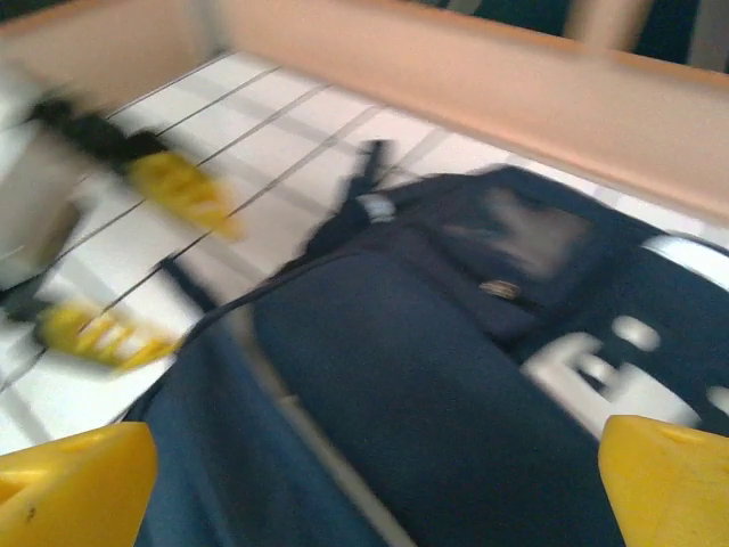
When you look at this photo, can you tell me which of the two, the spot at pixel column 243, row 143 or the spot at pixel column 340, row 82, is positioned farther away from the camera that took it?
spot at pixel column 340, row 82
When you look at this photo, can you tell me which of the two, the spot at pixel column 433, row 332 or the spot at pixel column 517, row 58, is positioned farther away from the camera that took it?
spot at pixel column 517, row 58
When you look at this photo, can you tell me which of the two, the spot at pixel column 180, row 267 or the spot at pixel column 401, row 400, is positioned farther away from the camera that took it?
spot at pixel column 180, row 267
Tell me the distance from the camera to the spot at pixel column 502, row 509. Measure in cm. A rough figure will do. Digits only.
20
